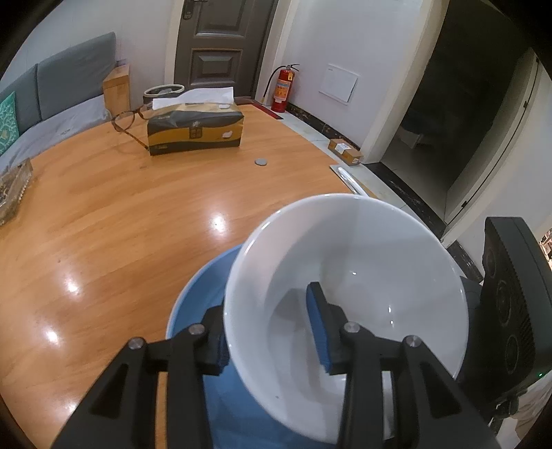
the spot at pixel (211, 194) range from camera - 10.2 inches
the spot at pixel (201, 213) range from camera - 9.3 inches
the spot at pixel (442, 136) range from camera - 80.2 inches
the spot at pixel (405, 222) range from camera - 4.3 inches
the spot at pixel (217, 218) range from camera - 9.3 inches
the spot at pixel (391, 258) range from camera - 4.8 inches
